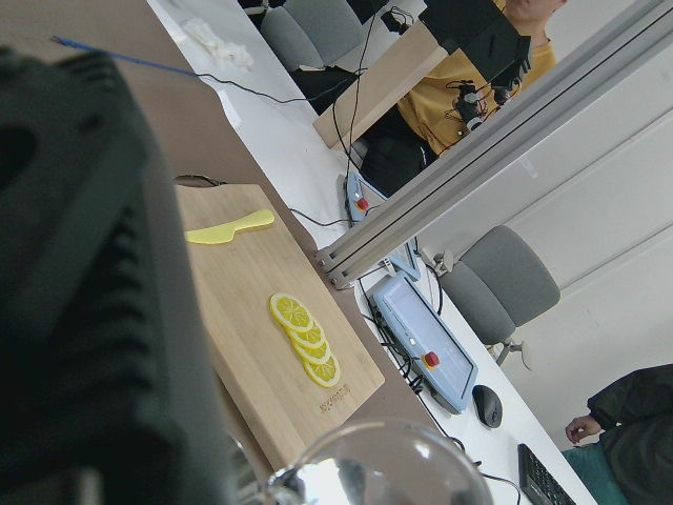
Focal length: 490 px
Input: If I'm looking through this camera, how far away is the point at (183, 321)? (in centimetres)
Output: 8.7
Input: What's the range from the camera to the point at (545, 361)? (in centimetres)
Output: 246.9
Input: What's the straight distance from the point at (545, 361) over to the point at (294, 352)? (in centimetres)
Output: 226.5
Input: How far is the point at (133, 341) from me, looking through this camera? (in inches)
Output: 3.0
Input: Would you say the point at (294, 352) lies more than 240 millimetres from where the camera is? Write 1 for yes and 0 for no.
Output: 1
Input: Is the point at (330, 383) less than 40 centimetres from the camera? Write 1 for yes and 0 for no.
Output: 0
